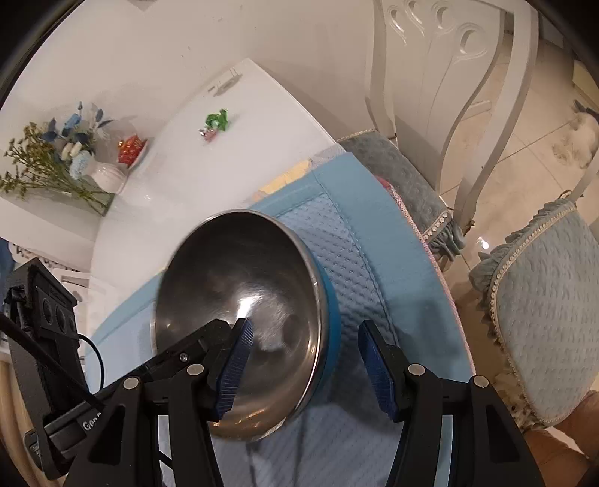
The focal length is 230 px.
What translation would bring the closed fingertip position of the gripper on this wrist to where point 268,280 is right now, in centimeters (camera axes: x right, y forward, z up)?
(-2.1, 1.3, 2.6)

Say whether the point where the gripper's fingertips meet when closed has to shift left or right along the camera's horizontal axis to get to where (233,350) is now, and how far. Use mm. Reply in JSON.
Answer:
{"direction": "left", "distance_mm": 28}

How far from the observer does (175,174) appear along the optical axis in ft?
1.09

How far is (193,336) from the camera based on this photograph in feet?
0.37

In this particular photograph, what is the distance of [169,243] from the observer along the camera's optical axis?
26.7 centimetres

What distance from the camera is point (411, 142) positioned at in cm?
42.1

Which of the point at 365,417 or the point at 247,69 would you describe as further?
the point at 247,69

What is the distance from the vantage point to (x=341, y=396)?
11.9cm

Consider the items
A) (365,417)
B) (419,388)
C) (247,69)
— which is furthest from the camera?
(247,69)

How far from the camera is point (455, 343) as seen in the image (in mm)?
97

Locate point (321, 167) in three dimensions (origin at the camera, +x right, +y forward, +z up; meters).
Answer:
(0.017, 0.180, 0.080)

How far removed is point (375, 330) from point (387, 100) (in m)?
0.58

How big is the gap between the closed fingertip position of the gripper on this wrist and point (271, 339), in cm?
2.6

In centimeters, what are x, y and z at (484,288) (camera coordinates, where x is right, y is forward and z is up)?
(35.9, 34.4, -4.8)

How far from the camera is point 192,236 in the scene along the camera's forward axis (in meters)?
0.13

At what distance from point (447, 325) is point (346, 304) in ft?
0.20

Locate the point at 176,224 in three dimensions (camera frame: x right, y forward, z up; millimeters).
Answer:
(-166, 272, 52)

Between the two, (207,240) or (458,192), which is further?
(458,192)

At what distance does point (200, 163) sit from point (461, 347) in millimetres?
371

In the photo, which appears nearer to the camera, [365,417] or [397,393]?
[397,393]

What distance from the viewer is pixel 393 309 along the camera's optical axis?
0.395 feet

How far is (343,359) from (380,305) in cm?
3.8

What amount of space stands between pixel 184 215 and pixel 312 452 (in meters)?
0.29

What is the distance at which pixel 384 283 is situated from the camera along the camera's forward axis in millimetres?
127

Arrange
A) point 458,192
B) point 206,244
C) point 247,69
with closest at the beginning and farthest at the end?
point 206,244, point 458,192, point 247,69

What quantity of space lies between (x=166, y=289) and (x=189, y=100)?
679 mm

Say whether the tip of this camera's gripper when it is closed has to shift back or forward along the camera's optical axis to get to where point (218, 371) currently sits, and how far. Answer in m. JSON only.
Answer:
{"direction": "back", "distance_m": 0.057}
